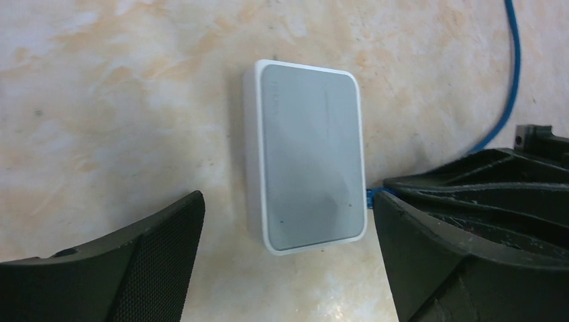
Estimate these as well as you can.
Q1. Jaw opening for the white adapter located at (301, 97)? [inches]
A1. My estimate is 2.8 in.

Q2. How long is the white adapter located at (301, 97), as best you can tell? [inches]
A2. Maybe 4.0 in.

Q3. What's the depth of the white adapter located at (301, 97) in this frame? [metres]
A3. Close to 0.161 m.

